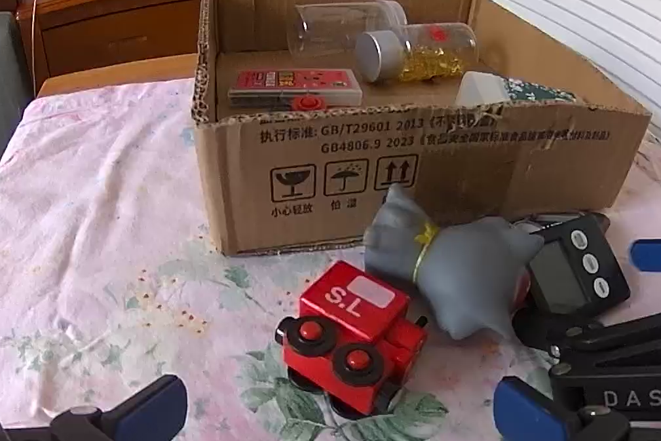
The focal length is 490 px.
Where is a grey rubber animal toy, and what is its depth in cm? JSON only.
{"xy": [471, 270], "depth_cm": 19.3}
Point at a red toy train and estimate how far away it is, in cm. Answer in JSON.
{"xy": [351, 344], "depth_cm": 17.5}
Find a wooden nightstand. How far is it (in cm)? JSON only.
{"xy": [129, 16], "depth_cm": 90.2}
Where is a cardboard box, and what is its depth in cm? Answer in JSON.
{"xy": [285, 178], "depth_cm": 20.9}
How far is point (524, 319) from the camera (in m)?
0.205
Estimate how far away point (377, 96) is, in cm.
33.0
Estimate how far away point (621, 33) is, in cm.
48.5
